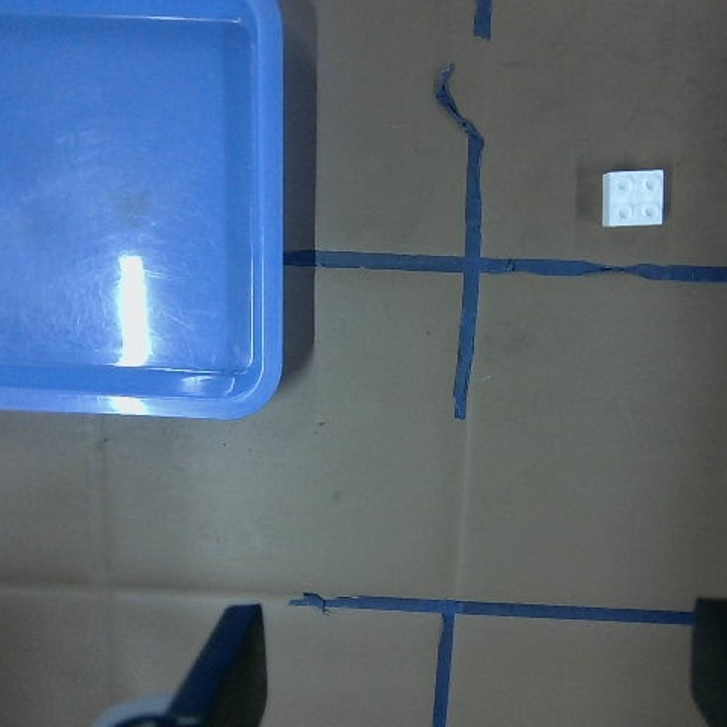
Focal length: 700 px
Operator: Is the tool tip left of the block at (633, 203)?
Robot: Yes.
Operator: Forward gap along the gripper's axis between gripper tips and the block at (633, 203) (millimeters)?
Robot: 274 millimeters.
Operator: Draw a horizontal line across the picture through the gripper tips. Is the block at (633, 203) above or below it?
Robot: Above.
